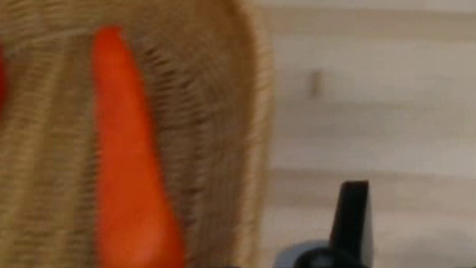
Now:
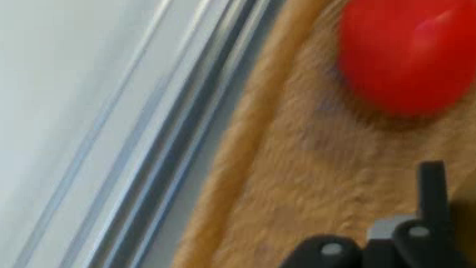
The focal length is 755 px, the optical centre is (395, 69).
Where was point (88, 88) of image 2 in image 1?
out of view
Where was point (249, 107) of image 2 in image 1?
out of view
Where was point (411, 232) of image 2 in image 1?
on the gripper
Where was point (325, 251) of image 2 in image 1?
on the gripper
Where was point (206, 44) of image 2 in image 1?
out of view
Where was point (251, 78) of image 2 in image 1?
out of view
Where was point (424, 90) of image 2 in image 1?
out of view
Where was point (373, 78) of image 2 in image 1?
out of view
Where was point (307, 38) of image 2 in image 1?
out of view
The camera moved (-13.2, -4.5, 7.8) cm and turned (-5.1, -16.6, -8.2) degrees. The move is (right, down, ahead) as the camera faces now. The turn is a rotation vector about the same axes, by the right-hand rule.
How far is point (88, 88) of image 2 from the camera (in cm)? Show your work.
Same point in image 1: out of view, so can't triangulate
Depth: about 50.0 cm
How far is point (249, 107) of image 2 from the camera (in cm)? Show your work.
Same point in image 1: out of view, so can't triangulate
Depth: about 37.2 cm
